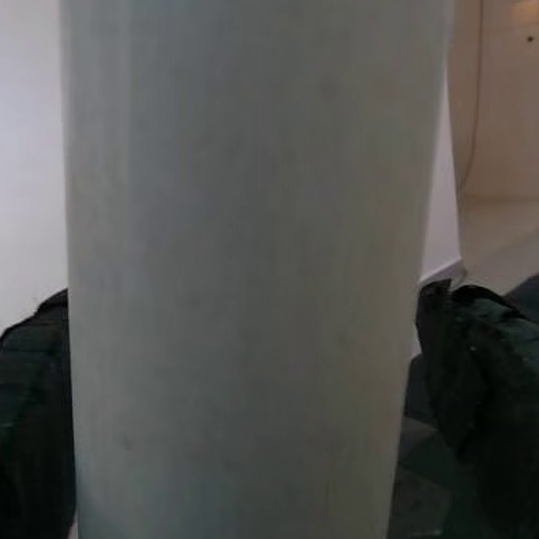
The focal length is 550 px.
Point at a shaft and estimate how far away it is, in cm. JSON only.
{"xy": [240, 255], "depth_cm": 5.4}
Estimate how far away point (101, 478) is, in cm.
6.4
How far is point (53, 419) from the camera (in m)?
0.069
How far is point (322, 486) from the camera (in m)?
0.061
